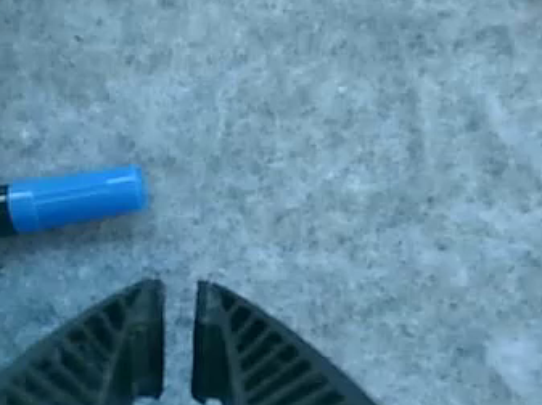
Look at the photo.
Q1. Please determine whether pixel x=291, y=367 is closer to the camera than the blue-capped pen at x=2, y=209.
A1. yes

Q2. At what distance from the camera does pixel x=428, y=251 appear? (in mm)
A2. 144 mm

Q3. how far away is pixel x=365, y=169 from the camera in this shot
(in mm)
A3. 147 mm

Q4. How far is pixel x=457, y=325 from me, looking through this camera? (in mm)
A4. 142 mm

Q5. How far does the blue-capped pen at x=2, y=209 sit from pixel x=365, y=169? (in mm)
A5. 71 mm

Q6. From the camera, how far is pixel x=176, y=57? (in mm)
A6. 150 mm

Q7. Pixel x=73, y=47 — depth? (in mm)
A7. 150 mm

